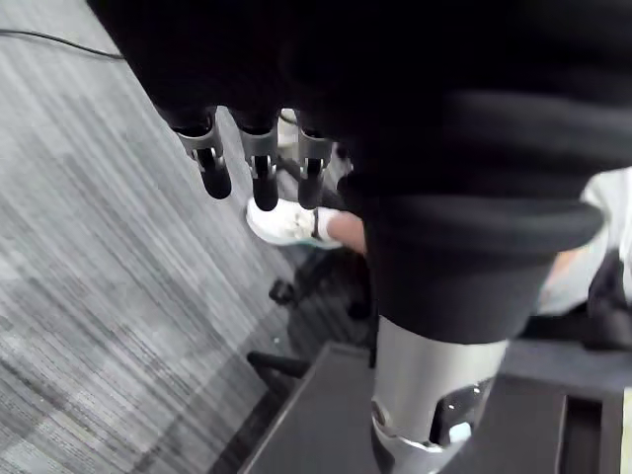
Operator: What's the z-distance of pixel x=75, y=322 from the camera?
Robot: ~18.8 inches
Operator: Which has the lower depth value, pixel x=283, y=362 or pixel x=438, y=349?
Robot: pixel x=438, y=349
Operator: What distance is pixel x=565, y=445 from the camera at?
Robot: ~11.0 inches
